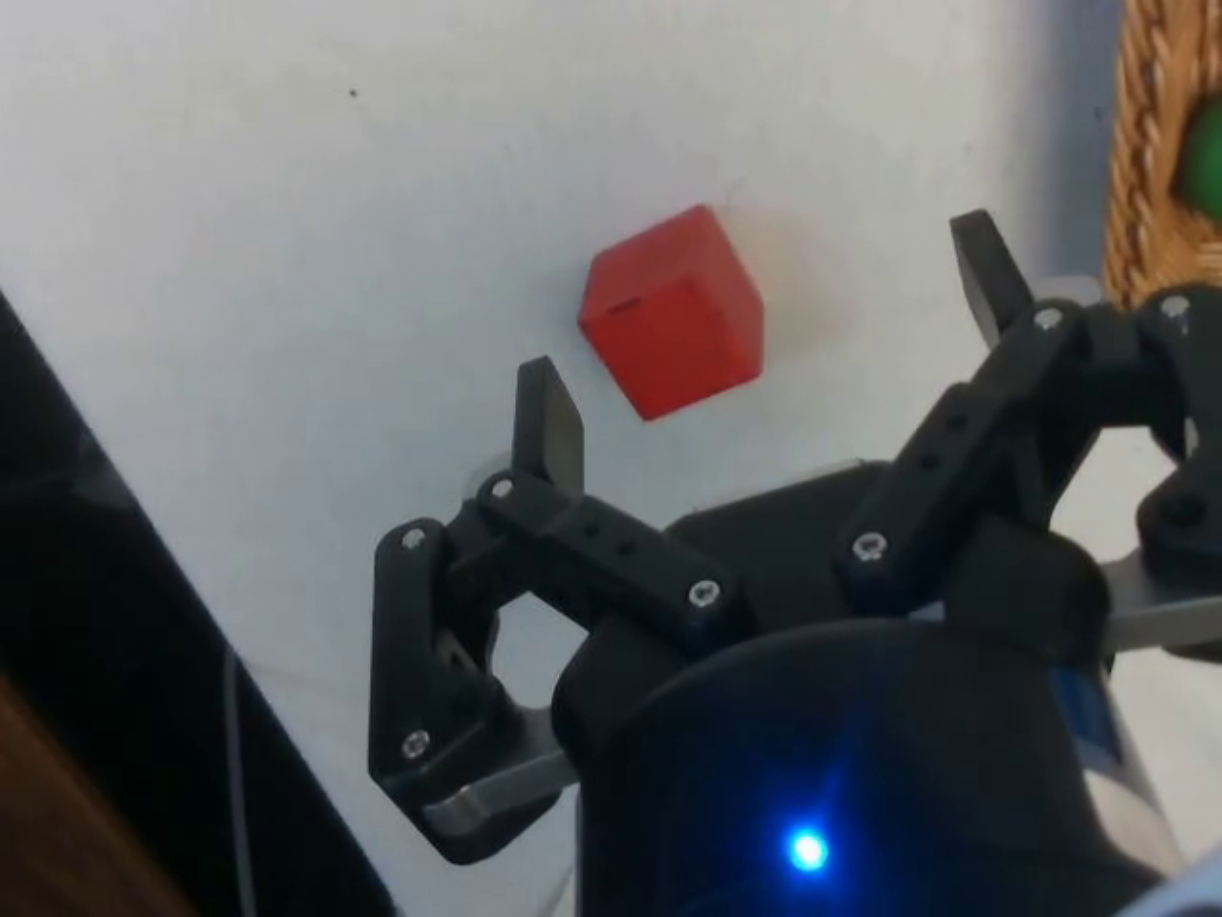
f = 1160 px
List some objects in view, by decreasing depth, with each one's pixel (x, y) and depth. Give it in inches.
red cube: [671, 310]; 15.6 in
brown wicker basket: [1171, 50]; 12.5 in

